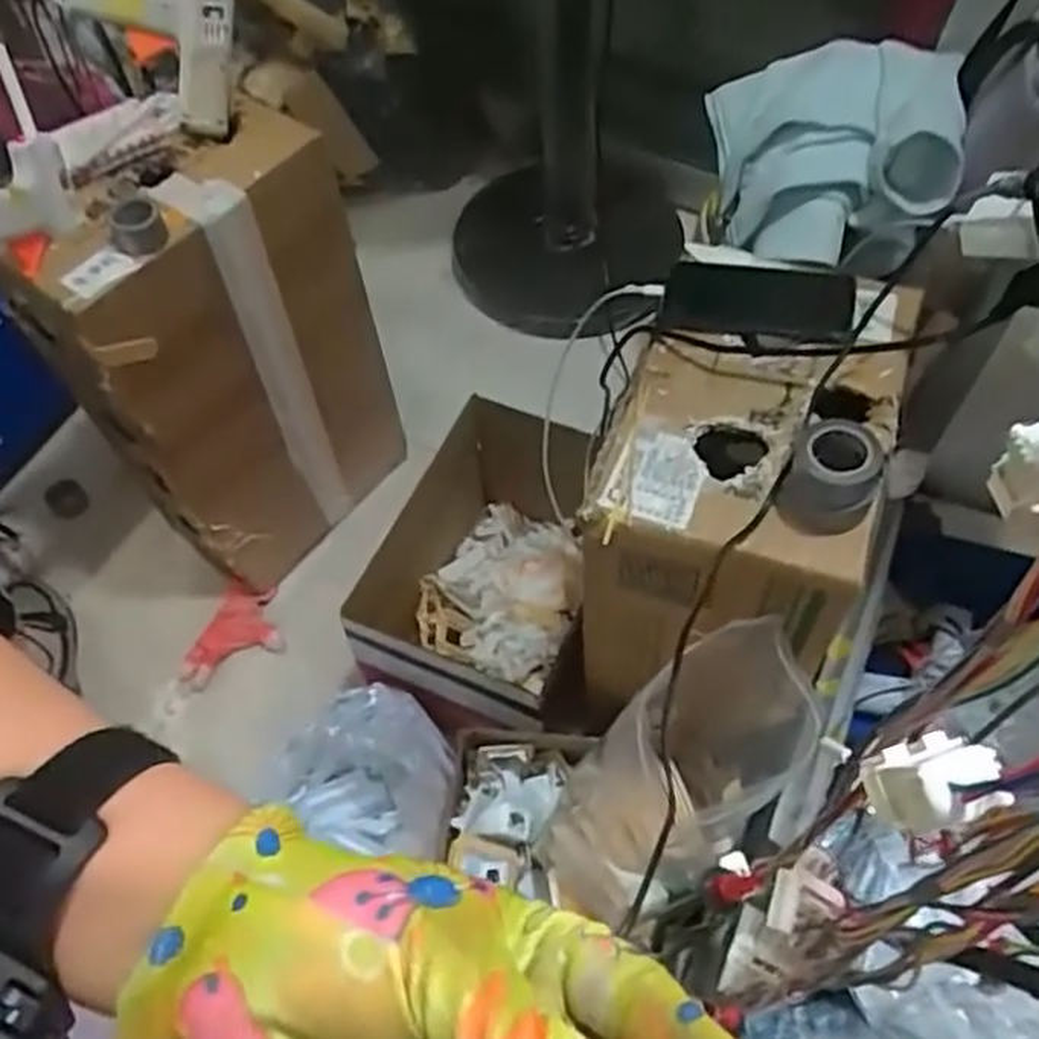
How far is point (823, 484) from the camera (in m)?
0.627
